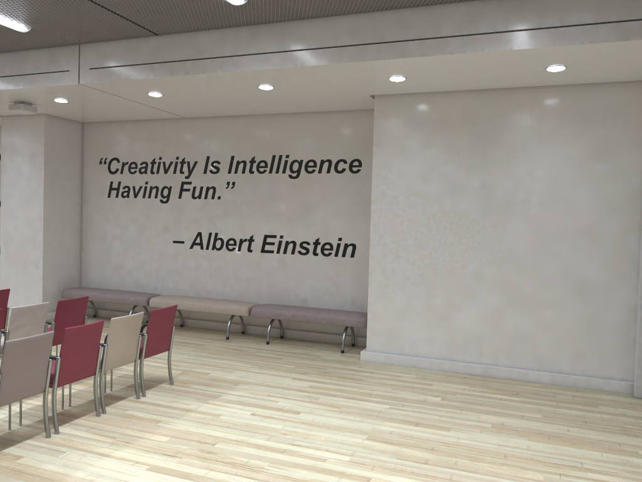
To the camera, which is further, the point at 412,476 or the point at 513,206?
the point at 513,206

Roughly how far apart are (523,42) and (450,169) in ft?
6.67

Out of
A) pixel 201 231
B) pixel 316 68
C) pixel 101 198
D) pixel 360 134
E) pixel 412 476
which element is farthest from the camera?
pixel 101 198

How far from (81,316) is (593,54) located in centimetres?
609

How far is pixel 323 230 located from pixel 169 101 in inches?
115

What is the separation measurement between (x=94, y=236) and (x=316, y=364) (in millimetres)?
5288

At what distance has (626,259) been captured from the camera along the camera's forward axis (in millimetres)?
6289

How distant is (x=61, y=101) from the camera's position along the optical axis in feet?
26.8

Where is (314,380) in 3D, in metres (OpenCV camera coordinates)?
(-0.08, 1.60, 6.45)

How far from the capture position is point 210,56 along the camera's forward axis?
6409 mm

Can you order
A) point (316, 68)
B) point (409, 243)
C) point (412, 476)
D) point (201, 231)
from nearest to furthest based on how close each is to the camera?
1. point (412, 476)
2. point (316, 68)
3. point (409, 243)
4. point (201, 231)

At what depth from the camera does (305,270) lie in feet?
28.3

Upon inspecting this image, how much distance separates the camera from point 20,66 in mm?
7466

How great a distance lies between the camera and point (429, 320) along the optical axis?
7105 mm

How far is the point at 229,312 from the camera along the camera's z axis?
846 centimetres

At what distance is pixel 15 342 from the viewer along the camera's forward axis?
4143 millimetres

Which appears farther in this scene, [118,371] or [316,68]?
[118,371]

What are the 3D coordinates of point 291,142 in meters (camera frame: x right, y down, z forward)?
(-0.46, -1.55, 8.67)

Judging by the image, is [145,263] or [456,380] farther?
[145,263]

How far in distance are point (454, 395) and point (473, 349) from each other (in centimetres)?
104

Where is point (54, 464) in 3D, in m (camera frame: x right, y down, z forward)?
(-1.95, 1.63, 4.07)

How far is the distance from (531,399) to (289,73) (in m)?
4.45

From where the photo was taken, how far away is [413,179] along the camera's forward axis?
714cm
